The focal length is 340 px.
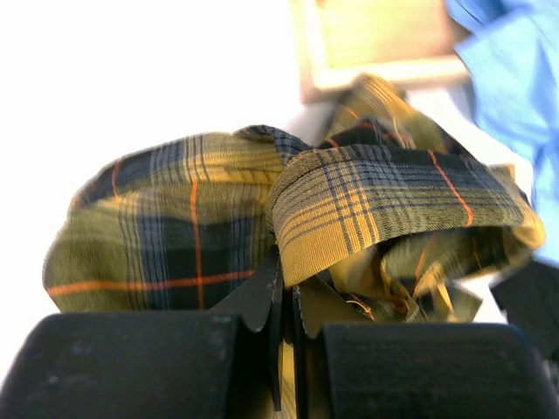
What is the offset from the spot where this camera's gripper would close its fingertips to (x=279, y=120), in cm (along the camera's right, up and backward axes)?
(-0.6, 11.3, -20.7)

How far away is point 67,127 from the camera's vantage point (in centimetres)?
31.8

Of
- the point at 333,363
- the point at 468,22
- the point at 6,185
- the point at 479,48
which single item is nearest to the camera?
the point at 333,363

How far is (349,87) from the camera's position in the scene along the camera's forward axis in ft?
1.060

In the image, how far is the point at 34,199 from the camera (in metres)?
0.312

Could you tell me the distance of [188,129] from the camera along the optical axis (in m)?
0.339

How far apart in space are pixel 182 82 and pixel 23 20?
0.150 m

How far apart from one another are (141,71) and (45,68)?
3.36 inches

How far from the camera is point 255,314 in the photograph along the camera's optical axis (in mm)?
77

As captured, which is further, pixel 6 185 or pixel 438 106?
pixel 438 106

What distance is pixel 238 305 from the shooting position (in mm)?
84

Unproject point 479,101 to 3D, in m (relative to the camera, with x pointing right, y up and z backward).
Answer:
(0.206, 0.115, -0.357)

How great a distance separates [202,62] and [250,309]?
0.323 metres

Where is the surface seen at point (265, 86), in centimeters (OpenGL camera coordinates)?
(-1.9, 12.8, -35.5)

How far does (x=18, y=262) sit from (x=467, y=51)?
473 mm

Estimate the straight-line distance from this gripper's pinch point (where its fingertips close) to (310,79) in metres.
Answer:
0.227

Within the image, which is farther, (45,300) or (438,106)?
(438,106)

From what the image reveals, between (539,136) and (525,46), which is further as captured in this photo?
(539,136)

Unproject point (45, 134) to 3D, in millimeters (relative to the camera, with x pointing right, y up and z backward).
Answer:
(-222, 70, -314)

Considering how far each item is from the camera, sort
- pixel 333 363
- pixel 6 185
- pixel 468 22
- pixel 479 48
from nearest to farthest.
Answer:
pixel 333 363 < pixel 6 185 < pixel 479 48 < pixel 468 22

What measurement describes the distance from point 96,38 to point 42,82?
0.065 m

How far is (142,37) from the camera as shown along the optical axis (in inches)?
13.09

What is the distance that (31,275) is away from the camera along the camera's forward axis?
0.310 metres

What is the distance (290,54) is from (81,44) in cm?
20.4

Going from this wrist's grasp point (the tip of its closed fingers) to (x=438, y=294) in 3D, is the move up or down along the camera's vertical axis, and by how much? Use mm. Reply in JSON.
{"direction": "down", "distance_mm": 65}

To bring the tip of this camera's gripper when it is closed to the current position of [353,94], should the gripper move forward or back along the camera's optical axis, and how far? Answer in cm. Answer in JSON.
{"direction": "forward", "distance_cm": 17.0}

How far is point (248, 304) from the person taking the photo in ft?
0.278
